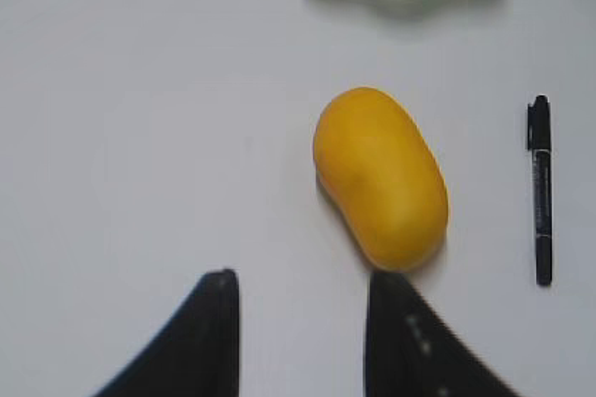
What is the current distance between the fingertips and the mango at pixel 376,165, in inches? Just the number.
10.4

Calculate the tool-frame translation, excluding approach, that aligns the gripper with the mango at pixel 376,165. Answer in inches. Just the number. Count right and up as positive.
1.7, -3.0

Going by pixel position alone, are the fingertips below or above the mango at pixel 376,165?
below

